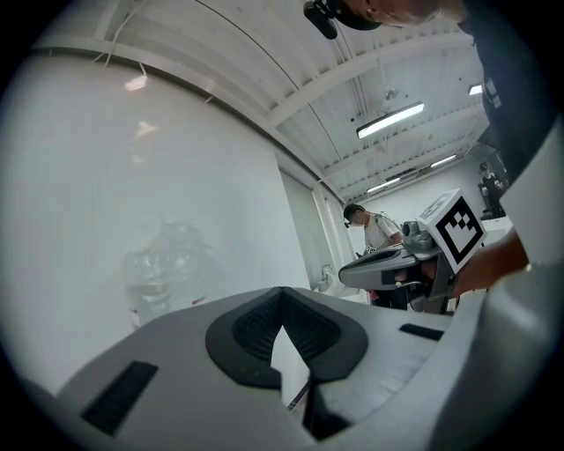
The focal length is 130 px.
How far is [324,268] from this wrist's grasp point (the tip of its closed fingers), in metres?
1.44

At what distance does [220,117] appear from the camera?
109.1 cm

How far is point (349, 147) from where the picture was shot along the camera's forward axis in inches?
88.31

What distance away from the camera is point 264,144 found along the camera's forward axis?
161.7 centimetres

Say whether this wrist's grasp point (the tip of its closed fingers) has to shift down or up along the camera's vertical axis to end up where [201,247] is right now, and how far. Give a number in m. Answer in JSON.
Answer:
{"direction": "down", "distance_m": 0.071}

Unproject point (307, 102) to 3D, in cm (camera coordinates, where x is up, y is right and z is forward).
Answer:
(132.0, 29.5, 116.4)

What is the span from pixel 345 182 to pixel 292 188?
7.190 feet

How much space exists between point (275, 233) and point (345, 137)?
218.0 cm

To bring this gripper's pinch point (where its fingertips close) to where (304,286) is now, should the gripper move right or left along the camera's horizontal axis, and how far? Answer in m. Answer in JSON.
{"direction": "right", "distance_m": 0.209}

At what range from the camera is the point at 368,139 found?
6.771 feet

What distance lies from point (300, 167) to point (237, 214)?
178.9cm

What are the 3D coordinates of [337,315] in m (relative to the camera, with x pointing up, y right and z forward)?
(-0.051, 0.031, 0.061)

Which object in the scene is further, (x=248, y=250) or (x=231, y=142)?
(x=231, y=142)

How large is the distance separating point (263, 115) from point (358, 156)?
208.2 centimetres

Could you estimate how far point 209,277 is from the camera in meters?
0.57

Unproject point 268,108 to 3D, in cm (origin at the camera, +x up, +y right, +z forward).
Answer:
(140.9, -14.8, 135.9)

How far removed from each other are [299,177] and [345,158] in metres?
1.17

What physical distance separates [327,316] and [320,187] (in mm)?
3195

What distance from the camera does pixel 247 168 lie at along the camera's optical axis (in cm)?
112.9

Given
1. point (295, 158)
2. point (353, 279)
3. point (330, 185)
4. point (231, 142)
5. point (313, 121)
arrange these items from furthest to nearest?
point (330, 185) → point (295, 158) → point (313, 121) → point (231, 142) → point (353, 279)

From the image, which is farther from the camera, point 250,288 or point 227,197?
point 227,197

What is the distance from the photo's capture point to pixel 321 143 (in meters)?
2.05

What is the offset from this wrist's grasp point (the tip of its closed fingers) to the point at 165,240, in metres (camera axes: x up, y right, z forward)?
(-0.030, -0.510, 0.363)

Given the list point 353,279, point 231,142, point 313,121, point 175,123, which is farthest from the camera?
point 313,121

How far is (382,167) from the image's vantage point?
2997 mm

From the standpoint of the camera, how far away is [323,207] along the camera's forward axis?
278.9 cm

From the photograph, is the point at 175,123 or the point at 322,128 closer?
the point at 175,123
